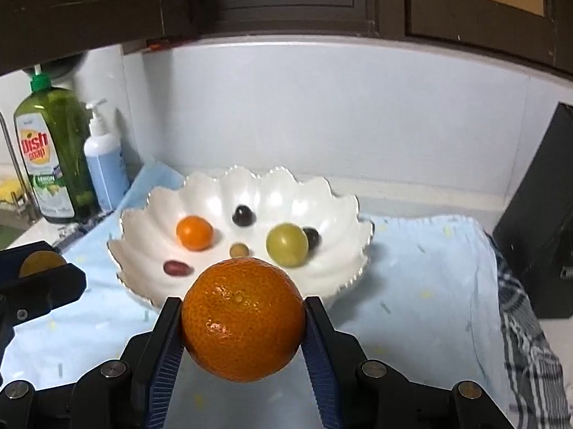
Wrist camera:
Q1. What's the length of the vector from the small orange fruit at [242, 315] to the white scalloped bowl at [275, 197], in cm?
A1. 36.8cm.

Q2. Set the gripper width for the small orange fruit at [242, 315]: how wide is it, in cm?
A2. 4.0cm.

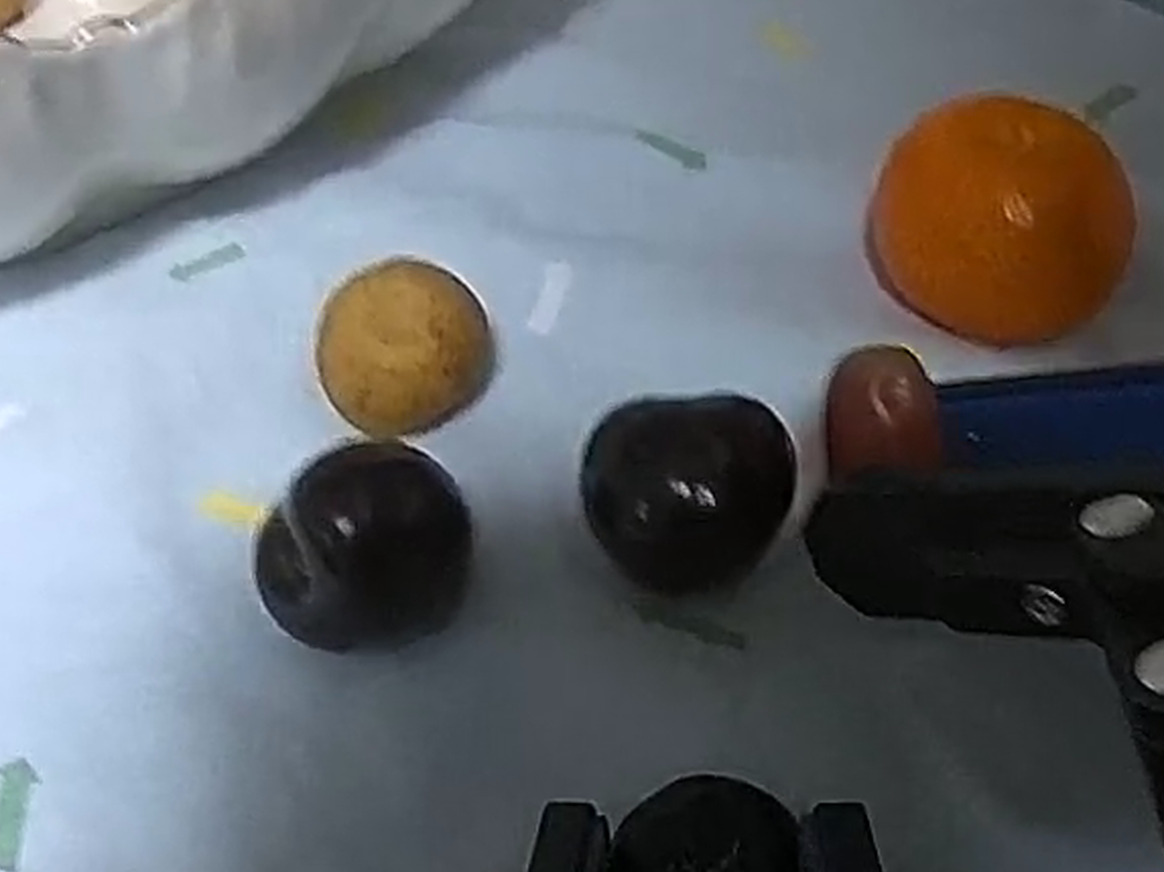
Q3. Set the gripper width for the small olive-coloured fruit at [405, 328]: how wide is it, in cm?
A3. 2.6cm.

